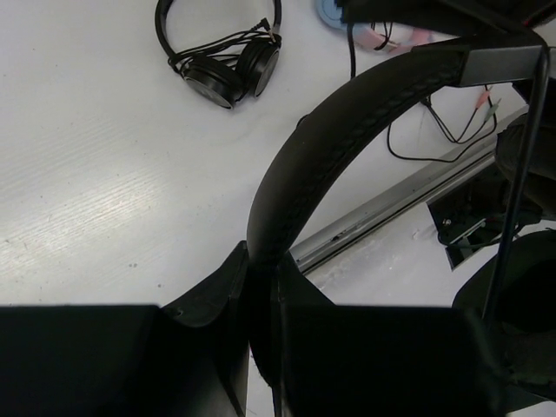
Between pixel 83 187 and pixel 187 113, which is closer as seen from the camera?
pixel 83 187

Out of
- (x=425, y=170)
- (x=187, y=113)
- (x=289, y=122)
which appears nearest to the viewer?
(x=187, y=113)

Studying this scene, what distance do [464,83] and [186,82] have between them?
39.5 cm

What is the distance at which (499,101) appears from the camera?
595 millimetres

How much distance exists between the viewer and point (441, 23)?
17.7cm

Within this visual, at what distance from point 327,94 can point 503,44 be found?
1.358 feet

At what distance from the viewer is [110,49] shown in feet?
1.320

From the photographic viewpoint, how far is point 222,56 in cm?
40.2

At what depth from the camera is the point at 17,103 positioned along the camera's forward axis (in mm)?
373

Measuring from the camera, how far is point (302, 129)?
0.352 ft

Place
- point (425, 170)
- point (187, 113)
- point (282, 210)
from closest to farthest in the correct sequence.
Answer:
point (282, 210), point (187, 113), point (425, 170)

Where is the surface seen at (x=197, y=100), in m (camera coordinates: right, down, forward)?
(-0.103, -0.142, 0.434)

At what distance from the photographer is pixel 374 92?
0.309 feet

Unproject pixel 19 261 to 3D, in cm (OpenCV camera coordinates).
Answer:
(-28.7, 5.5, 37.4)

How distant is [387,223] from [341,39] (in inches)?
11.06

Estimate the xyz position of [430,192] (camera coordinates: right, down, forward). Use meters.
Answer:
(0.243, -0.031, 0.542)

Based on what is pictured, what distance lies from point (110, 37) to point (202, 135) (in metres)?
0.155

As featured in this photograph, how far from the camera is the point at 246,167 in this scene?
1.491 ft

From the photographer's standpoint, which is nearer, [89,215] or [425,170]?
[89,215]

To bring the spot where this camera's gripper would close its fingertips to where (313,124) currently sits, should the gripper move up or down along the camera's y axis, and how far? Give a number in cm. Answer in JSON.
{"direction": "up", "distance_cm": 4.3}

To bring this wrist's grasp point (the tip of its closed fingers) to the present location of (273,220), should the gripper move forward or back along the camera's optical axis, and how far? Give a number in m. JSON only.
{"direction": "back", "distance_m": 0.048}

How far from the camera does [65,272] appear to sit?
1.276 feet

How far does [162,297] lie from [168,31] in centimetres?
33.1

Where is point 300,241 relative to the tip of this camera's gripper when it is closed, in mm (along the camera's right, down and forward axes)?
(37, 25, 329)

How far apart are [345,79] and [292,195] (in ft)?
1.487

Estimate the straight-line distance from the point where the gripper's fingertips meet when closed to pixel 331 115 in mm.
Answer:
70

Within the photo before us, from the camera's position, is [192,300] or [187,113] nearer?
[192,300]
